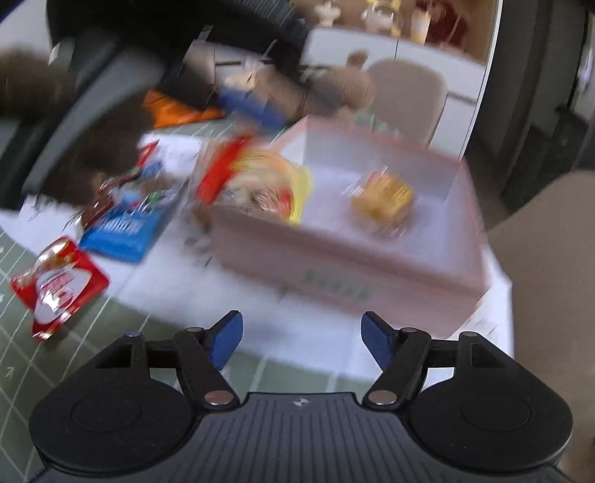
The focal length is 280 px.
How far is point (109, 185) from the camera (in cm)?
27.9
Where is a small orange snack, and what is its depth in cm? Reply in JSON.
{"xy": [385, 200], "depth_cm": 25.6}
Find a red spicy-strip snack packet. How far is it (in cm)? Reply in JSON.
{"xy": [63, 281], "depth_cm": 18.3}
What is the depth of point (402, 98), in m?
0.686
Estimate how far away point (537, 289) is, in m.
0.423
